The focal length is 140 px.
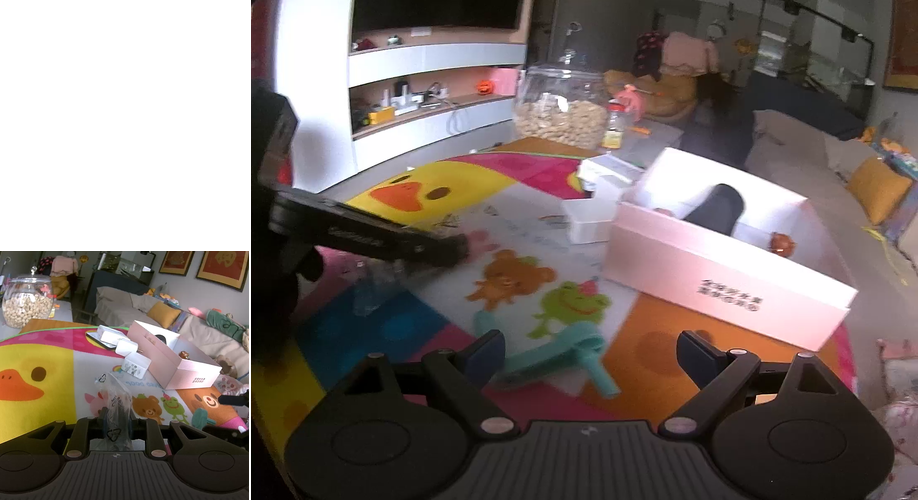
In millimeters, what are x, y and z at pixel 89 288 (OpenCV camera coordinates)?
(-519, -1359, 1896)

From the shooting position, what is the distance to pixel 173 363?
0.24 m

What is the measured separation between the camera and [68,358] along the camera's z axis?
0.23m

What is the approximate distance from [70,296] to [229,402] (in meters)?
4.03

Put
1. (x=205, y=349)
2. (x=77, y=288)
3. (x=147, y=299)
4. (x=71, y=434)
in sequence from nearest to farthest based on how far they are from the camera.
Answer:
(x=71, y=434) → (x=205, y=349) → (x=147, y=299) → (x=77, y=288)

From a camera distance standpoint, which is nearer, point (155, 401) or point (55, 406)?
point (55, 406)

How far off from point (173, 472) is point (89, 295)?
2.35m

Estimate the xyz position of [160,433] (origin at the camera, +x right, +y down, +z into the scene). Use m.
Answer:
(0.022, 0.035, 0.080)

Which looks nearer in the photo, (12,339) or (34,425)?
(34,425)

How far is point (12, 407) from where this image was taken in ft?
0.39

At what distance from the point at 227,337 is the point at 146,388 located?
1.06 m

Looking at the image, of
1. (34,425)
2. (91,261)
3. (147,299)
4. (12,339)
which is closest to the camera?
(34,425)

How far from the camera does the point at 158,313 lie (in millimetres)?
1463

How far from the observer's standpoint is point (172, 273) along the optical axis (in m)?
1.71

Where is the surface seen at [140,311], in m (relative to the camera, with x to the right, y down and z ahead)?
(0.233, -0.904, 1.874)

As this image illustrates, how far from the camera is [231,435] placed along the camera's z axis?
127mm

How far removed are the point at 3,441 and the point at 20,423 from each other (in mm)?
28

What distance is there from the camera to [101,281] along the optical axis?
186.1 centimetres

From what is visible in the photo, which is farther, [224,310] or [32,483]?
[224,310]

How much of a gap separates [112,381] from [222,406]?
0.981ft

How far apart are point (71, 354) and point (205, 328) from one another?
1.22 m

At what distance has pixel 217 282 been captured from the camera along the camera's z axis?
1083 millimetres

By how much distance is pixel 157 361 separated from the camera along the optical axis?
11.06 inches
